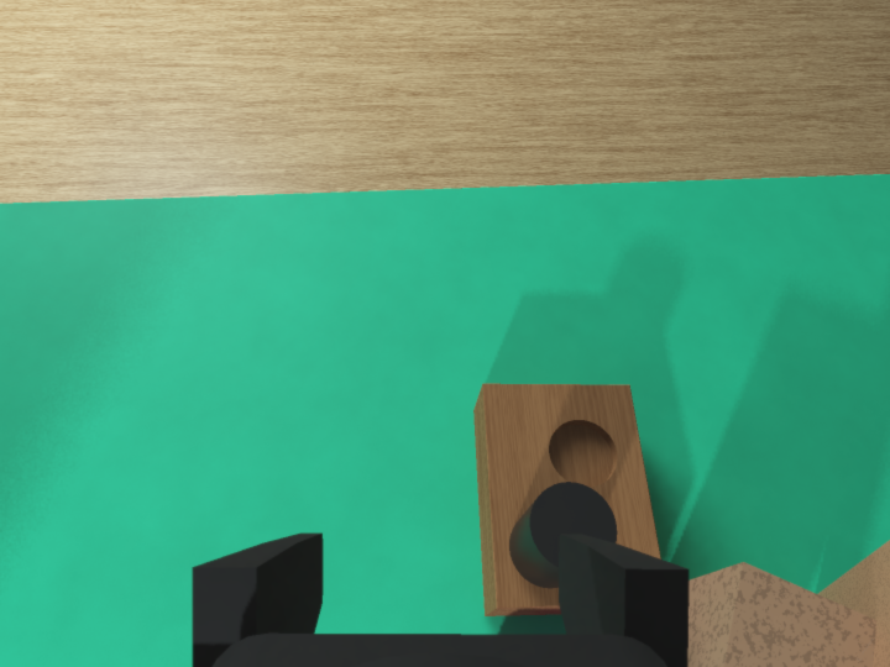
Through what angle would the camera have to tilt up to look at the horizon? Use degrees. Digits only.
61
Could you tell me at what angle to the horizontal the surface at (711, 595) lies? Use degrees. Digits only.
90
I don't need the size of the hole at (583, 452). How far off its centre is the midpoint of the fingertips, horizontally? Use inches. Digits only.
5.5
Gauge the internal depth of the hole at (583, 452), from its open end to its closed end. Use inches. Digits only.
0.3
